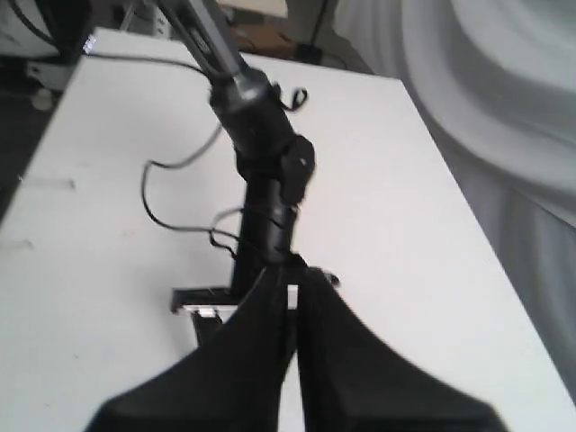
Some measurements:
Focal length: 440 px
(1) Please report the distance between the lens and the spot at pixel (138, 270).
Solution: 53.4 cm
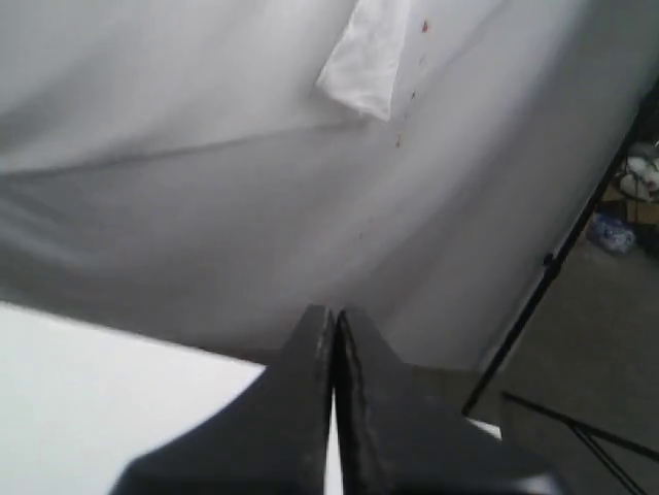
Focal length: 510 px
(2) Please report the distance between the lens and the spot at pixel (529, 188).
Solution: 112.9 cm
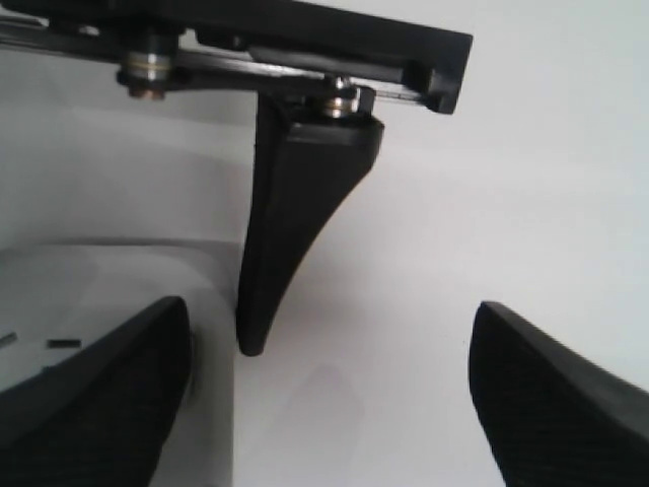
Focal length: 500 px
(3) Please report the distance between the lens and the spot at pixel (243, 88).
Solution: 10.0 cm
